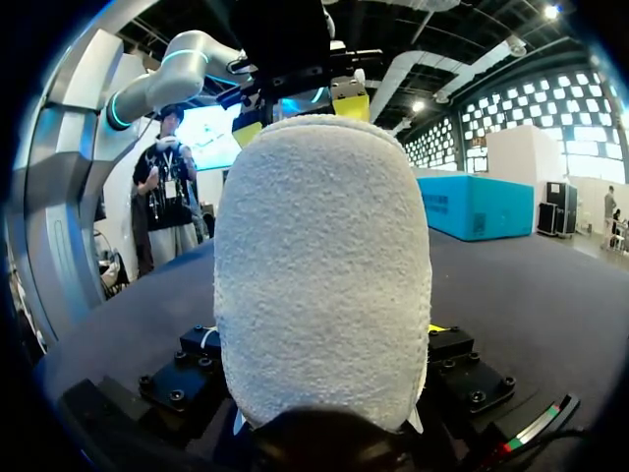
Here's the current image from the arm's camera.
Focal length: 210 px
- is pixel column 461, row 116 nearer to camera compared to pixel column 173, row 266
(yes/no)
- No
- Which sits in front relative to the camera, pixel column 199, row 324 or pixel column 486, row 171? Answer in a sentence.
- The closer one is pixel column 199, row 324.
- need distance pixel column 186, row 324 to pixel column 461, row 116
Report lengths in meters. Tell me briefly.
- Roughly 7.33 m in a straight line.
